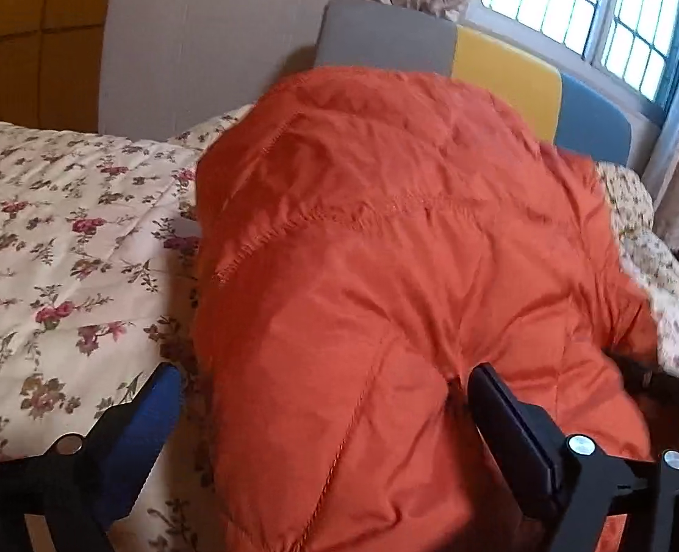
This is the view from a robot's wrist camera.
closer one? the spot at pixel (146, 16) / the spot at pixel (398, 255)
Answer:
The spot at pixel (398, 255)
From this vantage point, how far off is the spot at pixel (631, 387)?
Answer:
Around 15.7 cm
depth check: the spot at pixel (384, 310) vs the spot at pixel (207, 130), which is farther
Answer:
The spot at pixel (207, 130)
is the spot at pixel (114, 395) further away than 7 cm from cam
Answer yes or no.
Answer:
Yes
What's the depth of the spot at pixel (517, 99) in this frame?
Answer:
Around 92.7 cm
